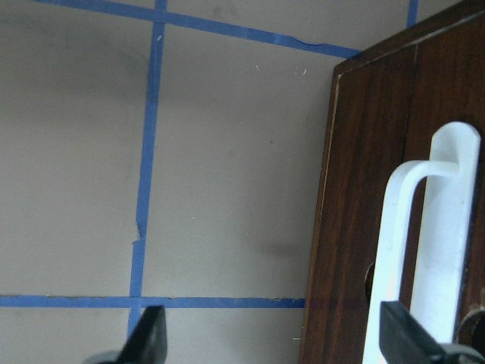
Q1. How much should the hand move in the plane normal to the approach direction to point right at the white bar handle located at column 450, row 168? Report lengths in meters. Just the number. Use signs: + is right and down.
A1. (0.088, -0.064)

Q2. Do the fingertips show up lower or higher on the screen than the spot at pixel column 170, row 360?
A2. higher

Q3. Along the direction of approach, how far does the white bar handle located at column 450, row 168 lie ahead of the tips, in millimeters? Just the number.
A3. 16

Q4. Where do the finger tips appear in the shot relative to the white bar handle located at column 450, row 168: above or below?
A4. below

